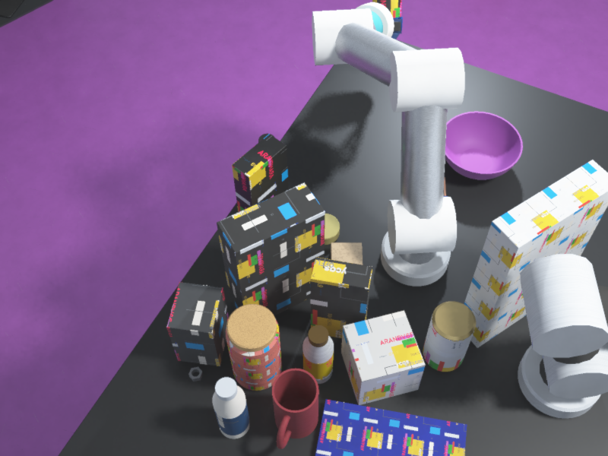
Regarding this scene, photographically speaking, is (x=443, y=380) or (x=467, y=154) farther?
(x=467, y=154)

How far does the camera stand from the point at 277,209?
112.4 cm

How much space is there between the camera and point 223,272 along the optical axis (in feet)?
4.40

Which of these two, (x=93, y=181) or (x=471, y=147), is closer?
(x=471, y=147)

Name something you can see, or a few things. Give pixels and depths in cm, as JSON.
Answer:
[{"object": "box", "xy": [198, 324], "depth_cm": 115.1}]

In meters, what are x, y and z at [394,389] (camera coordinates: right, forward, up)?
(0.141, 1.187, -0.250)

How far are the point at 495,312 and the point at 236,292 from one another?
0.40m

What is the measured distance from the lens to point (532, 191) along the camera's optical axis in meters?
1.44

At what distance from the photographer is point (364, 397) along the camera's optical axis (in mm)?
1179

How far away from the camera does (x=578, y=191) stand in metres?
1.05

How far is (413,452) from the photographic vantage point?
1.15m

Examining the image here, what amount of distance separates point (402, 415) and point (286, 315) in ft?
0.84

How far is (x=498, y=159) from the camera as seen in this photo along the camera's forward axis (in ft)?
4.82

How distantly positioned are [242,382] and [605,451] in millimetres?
562

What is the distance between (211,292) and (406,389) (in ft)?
1.12

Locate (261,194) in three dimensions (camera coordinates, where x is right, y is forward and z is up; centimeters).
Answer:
(-7.2, 130.8, 5.6)

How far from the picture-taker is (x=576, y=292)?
974 millimetres

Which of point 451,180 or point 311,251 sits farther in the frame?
point 451,180
